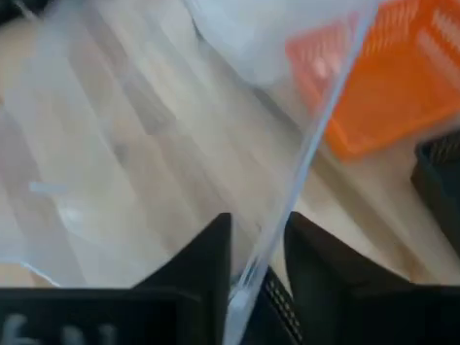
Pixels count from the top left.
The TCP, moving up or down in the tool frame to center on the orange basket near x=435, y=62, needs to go 0.048 metres up.
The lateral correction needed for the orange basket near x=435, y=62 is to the right.
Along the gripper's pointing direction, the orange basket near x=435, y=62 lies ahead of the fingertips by 0.216 metres.
